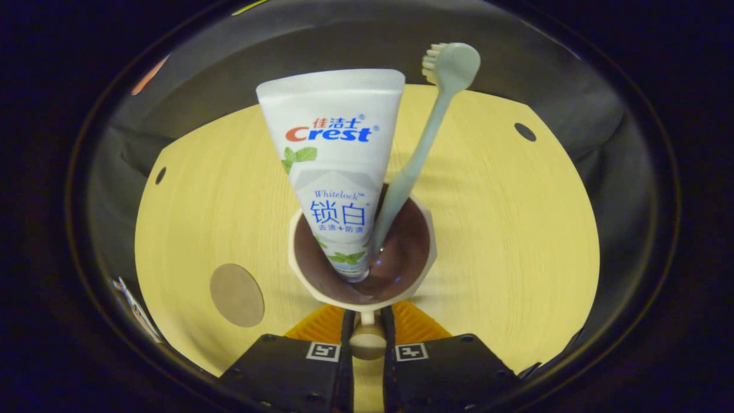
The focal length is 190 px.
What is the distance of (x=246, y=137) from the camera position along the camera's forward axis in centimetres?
26.4

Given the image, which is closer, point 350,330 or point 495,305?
point 350,330

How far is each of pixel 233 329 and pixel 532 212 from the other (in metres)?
0.435

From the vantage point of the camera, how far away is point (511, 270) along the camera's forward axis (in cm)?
16.9

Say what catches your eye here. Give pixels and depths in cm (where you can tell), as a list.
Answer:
- white toothpaste tube (337, 165)
- round tan coaster (236, 295): 16.5 cm

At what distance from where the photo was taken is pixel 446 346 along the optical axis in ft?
0.187

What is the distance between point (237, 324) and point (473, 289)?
0.912ft

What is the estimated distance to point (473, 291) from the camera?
0.537ft

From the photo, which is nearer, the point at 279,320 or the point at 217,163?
the point at 279,320

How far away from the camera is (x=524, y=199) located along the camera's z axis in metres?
0.206

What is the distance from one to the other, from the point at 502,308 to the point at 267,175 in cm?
34.6

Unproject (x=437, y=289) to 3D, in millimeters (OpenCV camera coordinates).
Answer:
(71, 91, 168)

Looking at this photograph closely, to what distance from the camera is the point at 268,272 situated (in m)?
0.177

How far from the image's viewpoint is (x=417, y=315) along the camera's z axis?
0.095 metres

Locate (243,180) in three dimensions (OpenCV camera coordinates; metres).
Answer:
(-0.168, -0.046, 0.226)

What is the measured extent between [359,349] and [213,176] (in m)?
0.324

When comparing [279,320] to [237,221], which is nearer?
[279,320]

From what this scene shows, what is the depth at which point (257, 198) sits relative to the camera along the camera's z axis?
0.214 meters
